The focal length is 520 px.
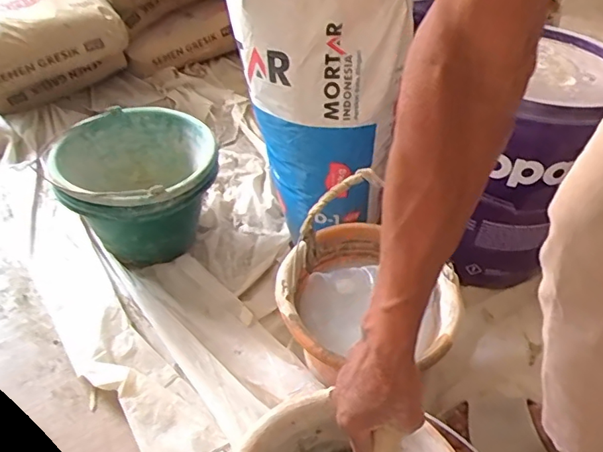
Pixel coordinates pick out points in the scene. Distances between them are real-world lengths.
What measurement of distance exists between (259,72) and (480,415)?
57.5 cm

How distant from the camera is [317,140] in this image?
77.4cm

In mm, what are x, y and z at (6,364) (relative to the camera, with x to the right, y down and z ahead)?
(-450, 212, 788)

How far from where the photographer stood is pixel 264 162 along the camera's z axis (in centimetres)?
116.7

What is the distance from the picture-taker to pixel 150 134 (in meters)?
0.963

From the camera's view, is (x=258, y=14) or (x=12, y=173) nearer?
(x=258, y=14)

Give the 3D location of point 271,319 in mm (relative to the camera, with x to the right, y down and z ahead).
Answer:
(-50, 154, 848)

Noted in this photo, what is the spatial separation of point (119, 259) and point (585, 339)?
73.8 cm

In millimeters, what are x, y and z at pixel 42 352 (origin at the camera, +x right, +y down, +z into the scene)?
(-395, 193, 787)

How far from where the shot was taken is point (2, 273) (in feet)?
2.984

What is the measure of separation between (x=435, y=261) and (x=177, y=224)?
21.35 inches

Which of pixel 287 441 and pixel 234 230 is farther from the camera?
pixel 234 230

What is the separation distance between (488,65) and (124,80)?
1.181m

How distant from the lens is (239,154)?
3.896ft

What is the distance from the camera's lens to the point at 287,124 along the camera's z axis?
78.6cm

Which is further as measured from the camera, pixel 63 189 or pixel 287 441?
pixel 63 189

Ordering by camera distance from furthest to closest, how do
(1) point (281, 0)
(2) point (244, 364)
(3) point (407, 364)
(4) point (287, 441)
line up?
(2) point (244, 364), (1) point (281, 0), (4) point (287, 441), (3) point (407, 364)

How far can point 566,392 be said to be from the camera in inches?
20.46

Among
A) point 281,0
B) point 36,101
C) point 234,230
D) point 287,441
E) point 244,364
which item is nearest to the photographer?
point 287,441

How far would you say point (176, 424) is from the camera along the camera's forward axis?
700mm

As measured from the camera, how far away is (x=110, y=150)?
92.4 centimetres

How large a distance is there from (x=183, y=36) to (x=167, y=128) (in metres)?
0.550

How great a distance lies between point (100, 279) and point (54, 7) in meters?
0.705
